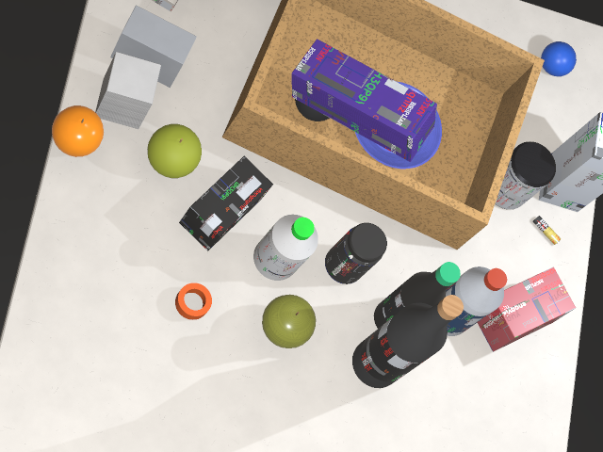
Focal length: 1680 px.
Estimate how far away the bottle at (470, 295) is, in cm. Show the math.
Real size ≈ 6.3 cm
Endpoints: (459, 280), (484, 316)
Size in pixels = √((484 - 459)² + (316 - 280)²) = 44 px
Depth = focal length · real size / size in pixels = 1680 · 6.3 / 44 = 240.5 cm
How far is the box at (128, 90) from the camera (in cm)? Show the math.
Real size ≈ 7.5 cm
Endpoints: (103, 83), (152, 97)
Size in pixels = √((152 - 103)² + (97 - 83)²) = 51 px
Depth = focal length · real size / size in pixels = 1680 · 7.5 / 51 = 247.1 cm
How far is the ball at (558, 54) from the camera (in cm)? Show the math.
Real size ≈ 5.4 cm
Endpoints: (558, 41), (558, 75)
Size in pixels = 75 - 41 = 34 px
Depth = focal length · real size / size in pixels = 1680 · 5.4 / 34 = 266.8 cm
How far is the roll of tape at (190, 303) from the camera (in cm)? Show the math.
Real size ≈ 5.4 cm
Endpoints: (180, 314), (206, 288)
Size in pixels = √((206 - 180)² + (314 - 288)²) = 37 px
Depth = focal length · real size / size in pixels = 1680 · 5.4 / 37 = 245.2 cm
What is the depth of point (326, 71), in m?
2.45
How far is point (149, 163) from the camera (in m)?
2.47
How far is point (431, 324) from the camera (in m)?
2.25
